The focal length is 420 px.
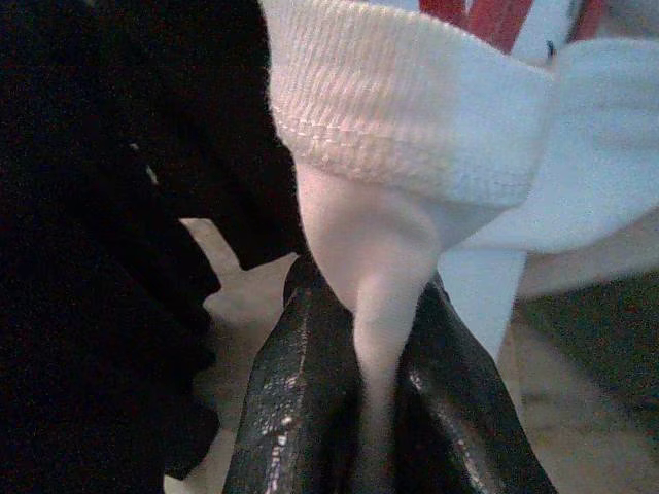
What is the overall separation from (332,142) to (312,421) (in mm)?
37

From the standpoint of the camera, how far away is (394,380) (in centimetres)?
6.1

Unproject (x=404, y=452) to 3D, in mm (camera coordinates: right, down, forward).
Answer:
(10, 30, 59)

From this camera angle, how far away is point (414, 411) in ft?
0.189

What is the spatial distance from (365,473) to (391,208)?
4.0cm

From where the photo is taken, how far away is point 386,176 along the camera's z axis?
54 mm

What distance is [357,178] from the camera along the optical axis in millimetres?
55

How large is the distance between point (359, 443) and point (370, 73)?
52 mm

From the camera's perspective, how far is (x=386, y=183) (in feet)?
0.179

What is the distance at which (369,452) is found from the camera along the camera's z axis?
61 mm

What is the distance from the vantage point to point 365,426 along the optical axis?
6.1 cm

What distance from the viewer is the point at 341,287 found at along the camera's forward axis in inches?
2.49

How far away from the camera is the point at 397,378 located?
0.199 ft

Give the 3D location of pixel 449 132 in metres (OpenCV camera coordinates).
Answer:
(0.015, -0.015, 0.055)

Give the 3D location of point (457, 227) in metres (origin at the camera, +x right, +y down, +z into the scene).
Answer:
(0.018, -0.003, 0.060)

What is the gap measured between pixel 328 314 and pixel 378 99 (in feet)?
0.103

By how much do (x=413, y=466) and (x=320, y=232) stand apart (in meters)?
0.036
